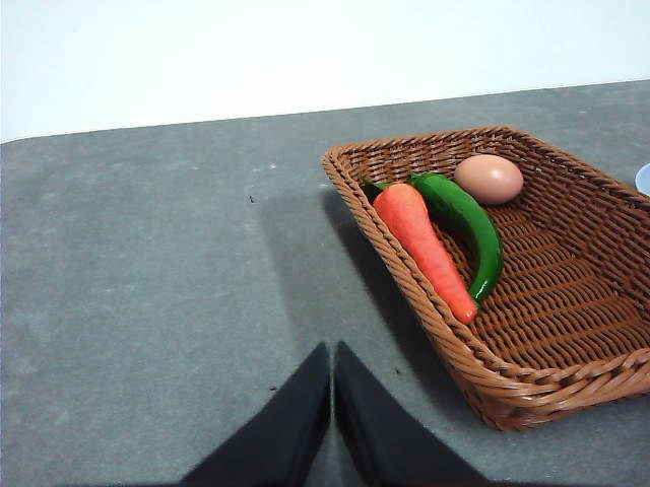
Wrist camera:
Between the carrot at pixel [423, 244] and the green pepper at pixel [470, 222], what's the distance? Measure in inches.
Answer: 2.1
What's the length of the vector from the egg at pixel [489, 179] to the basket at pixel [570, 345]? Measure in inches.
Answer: 6.8
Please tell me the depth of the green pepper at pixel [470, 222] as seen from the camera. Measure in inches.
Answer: 13.7
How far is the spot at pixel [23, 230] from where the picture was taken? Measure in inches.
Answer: 17.4
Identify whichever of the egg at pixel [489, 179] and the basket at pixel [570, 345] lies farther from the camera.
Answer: egg
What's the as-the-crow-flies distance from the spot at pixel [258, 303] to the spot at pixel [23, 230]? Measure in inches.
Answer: 10.6
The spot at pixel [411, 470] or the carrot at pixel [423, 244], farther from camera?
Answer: carrot at pixel [423, 244]
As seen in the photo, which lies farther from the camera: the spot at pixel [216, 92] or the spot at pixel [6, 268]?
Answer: spot at pixel [216, 92]
